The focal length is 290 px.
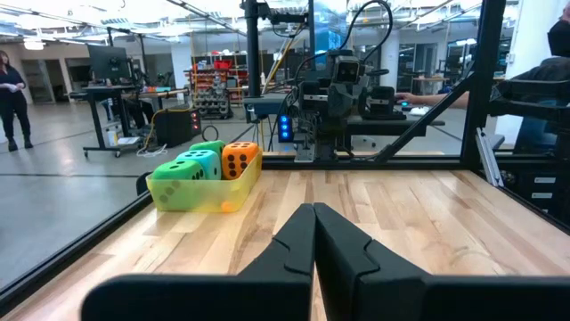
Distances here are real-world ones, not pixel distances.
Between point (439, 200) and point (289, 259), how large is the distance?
0.582 m

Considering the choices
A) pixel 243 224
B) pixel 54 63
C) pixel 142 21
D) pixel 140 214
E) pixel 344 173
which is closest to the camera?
pixel 243 224

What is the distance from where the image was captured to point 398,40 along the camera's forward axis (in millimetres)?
4595

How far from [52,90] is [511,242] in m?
7.076

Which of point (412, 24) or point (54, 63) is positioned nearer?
point (412, 24)

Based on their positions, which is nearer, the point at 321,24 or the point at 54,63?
the point at 321,24

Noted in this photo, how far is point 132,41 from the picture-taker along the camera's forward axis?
16.969 ft

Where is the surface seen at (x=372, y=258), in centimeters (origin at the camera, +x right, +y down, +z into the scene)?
(1.9, 2.1, 6.5)

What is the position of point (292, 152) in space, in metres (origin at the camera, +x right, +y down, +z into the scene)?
(0.015, -0.031, 0.859)

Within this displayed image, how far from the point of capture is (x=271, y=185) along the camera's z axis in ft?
2.202

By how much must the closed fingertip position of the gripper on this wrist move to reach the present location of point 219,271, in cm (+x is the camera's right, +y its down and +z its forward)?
(-10.0, 12.4, 27.1)

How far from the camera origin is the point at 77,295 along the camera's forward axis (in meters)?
0.344

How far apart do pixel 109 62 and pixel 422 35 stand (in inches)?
186.55

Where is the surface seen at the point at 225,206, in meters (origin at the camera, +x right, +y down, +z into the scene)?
(-0.116, 0.081, 0.542)

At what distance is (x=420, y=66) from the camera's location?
4773 mm

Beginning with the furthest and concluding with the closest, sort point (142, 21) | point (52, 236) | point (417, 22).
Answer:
point (142, 21) > point (417, 22) > point (52, 236)

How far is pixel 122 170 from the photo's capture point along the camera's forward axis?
3.602 metres

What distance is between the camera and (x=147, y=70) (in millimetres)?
5086

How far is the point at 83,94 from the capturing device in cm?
384.1

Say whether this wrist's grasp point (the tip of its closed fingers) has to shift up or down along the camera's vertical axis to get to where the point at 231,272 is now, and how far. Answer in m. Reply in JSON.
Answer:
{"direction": "down", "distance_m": 0.124}

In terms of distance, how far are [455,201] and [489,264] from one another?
0.196 m

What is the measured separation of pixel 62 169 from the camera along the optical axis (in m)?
3.691

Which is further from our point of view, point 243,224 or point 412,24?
point 412,24

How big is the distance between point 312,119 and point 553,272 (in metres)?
0.518

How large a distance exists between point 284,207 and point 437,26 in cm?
521.8

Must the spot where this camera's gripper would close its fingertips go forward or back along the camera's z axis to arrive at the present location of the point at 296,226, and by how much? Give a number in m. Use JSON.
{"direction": "back", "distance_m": 0.027}

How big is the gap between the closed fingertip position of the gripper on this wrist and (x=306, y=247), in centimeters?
4.0
